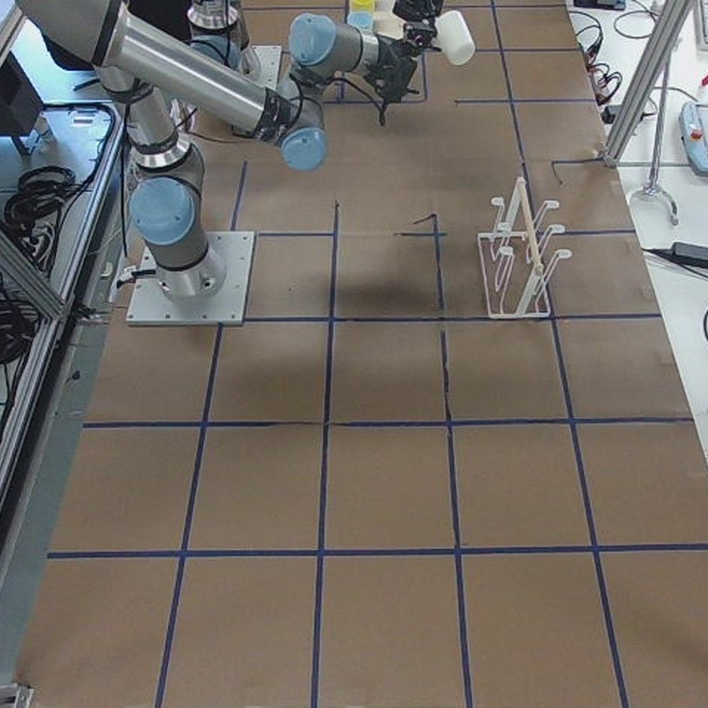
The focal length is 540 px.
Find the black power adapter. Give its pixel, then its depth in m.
(691, 254), 1.326 m
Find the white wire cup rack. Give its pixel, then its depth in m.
(516, 269), 1.227 m
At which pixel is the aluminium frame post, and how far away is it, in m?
(664, 28), 1.101 m
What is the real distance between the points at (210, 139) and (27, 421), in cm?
113.0
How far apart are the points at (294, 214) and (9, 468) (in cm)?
123.9
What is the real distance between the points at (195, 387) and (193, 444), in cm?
12.4
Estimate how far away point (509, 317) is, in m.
1.180
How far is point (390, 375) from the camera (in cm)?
111.5
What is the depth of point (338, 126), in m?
1.488
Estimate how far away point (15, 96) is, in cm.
221.0
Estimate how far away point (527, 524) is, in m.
0.964
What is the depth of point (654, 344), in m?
1.142
